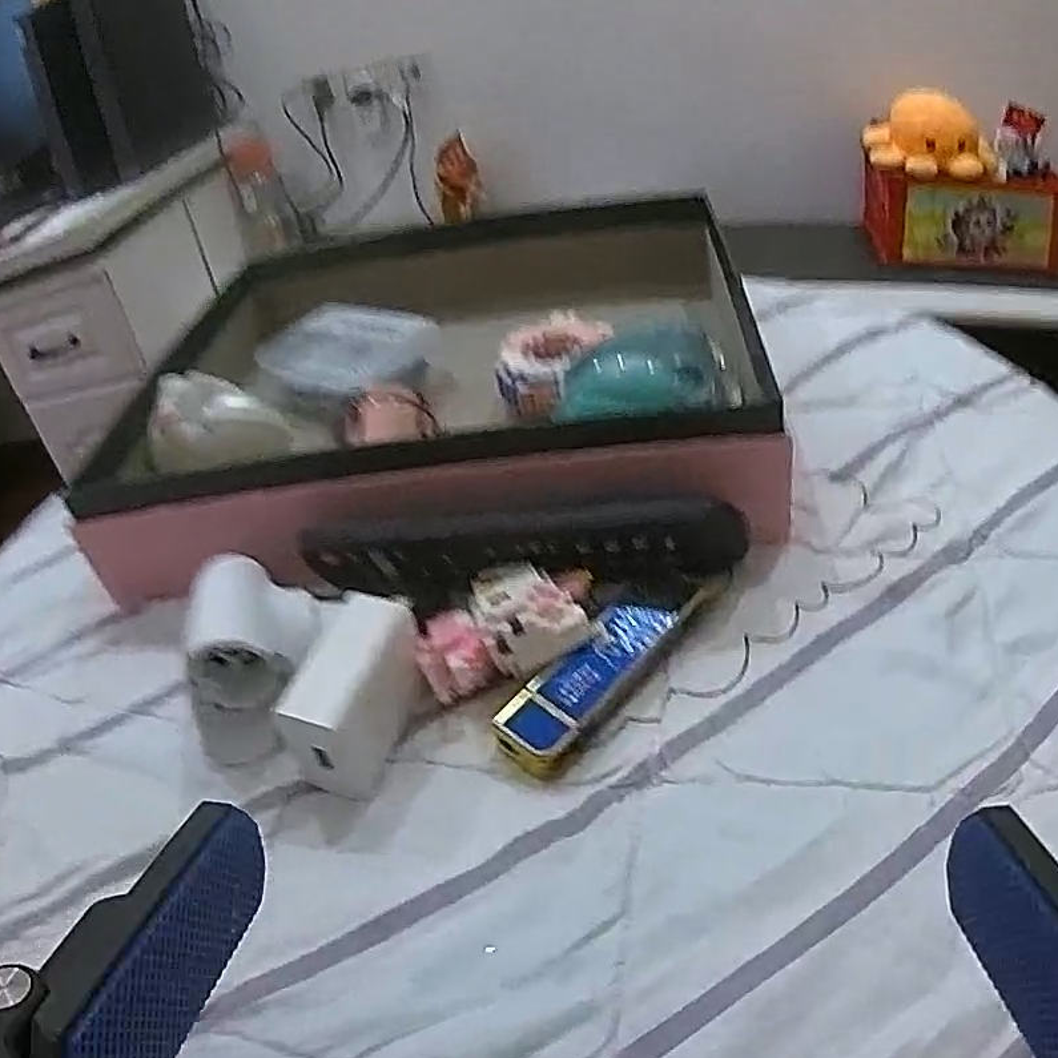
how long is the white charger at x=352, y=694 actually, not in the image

0.060 m

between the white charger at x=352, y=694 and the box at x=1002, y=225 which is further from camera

the box

